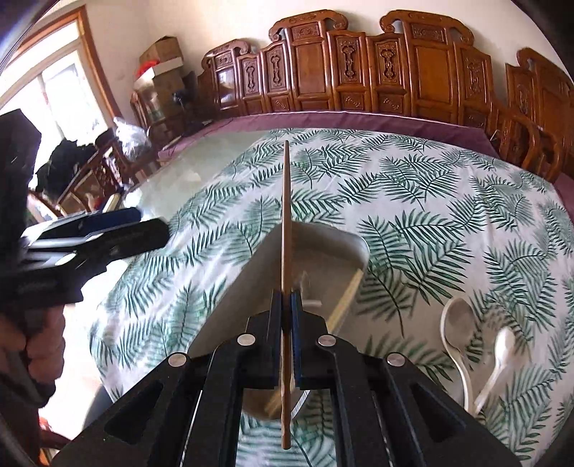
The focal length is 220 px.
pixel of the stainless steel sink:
not in the image
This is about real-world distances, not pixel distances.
range the spot at pixel x=218, y=291 to the spot at pixel x=258, y=69:
151.9 centimeters
